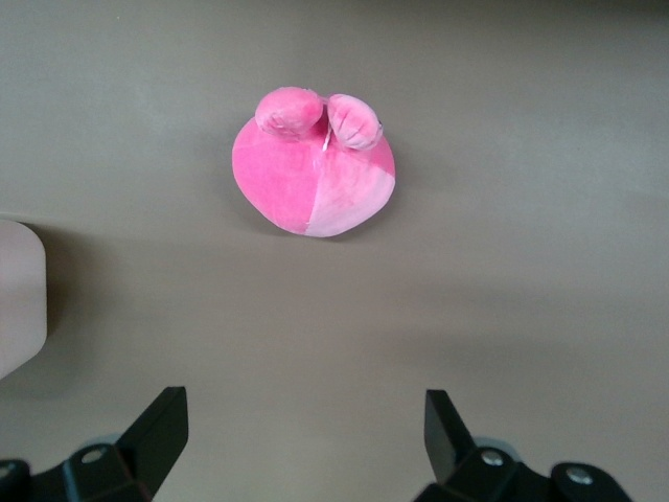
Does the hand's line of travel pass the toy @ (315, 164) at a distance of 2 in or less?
no
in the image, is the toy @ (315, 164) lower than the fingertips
no
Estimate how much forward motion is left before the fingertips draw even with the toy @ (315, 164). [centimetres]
23.9
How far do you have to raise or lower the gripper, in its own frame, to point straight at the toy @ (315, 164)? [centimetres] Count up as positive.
11.7
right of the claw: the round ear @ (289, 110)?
no
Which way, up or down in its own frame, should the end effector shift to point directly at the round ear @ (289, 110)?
up
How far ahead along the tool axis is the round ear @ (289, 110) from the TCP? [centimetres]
18.9
